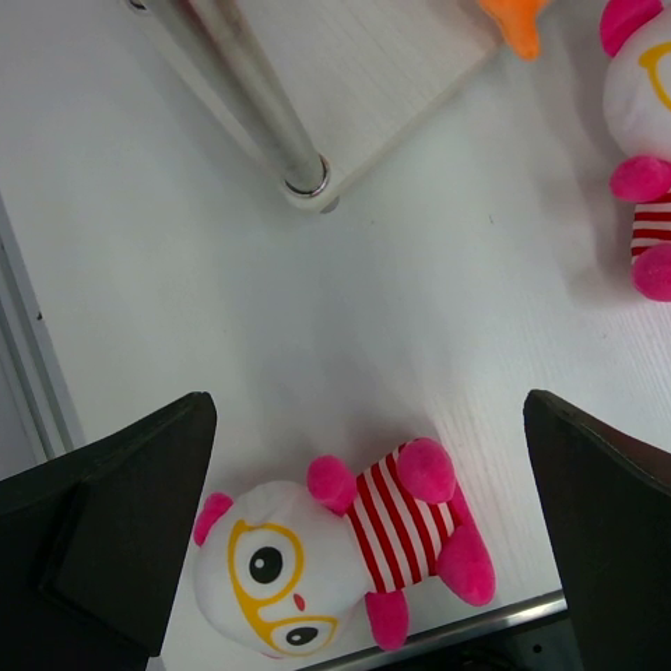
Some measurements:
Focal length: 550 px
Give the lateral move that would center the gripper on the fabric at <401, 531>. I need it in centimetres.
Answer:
2.3 centimetres to the right
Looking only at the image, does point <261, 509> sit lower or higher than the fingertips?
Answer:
Lower
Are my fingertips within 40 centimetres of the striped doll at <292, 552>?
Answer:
Yes
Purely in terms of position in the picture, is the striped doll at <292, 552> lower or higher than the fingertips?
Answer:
Lower
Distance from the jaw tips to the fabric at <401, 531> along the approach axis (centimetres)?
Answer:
4.5 centimetres
